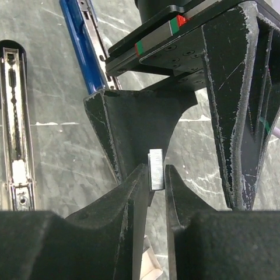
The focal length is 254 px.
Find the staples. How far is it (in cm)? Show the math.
Location: (156, 166)
Edges: (154, 148), (157, 190)
Size in the image = sqrt((157 - 154)^2 + (190 - 148)^2) = 42 px
Actual size ≈ 2.5 cm
Distance = focal length * actual size / size in the image = 254 * 2.5 / 42 = 15.1 cm
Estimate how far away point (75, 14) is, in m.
0.304
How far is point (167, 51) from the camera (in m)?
0.124
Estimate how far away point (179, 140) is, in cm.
38.1
